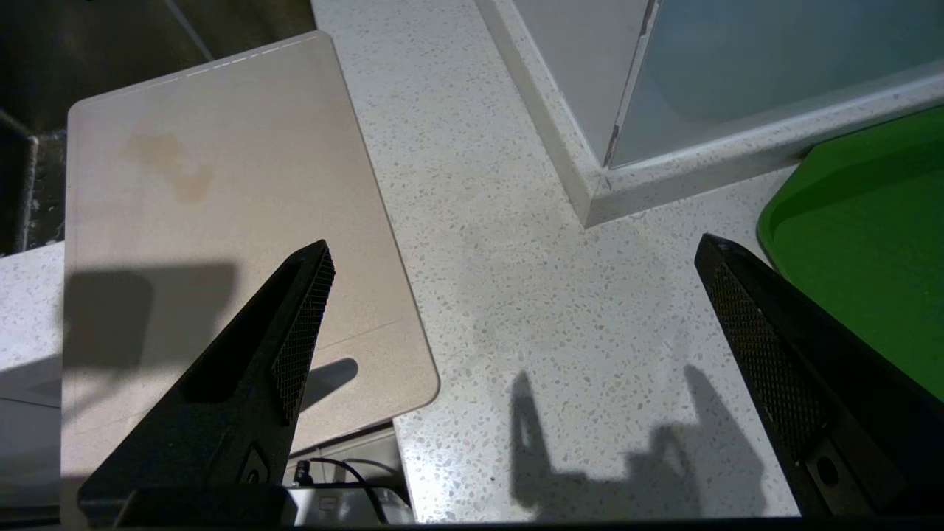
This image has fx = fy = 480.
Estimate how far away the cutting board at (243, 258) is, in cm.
35.9
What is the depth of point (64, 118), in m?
0.717
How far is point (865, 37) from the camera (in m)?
0.291
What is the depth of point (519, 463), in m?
0.291
